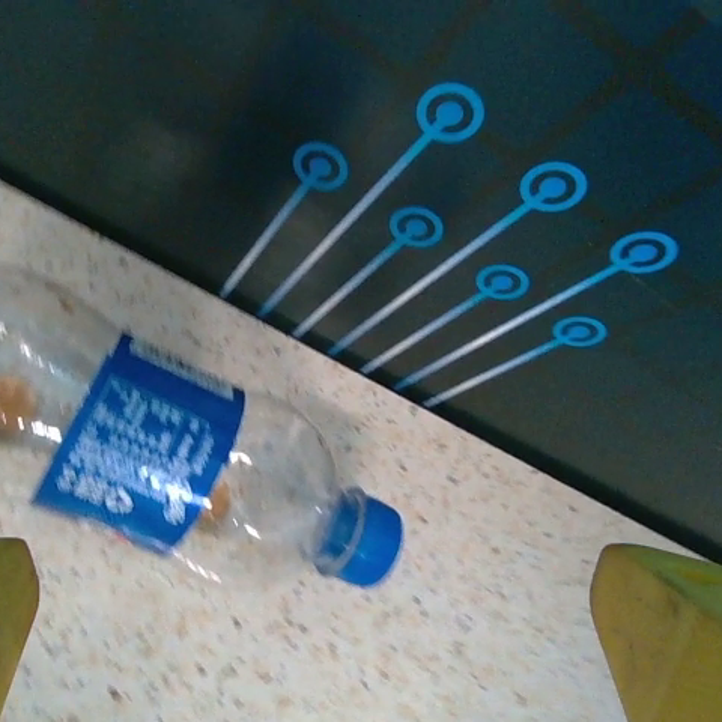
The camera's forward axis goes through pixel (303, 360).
Measured from the gripper fingertips, where does the bottle sit? Use m and the camera axes x right, y up, z backward, and give x, y, z. Answer: (-0.027, 0.004, -0.066)
In m, what are the coordinates of the label in a camera-aligned frame (x right, y up, z backward) whose origin is the gripper's fingertip point? Answer: (-0.044, 0.007, -0.060)
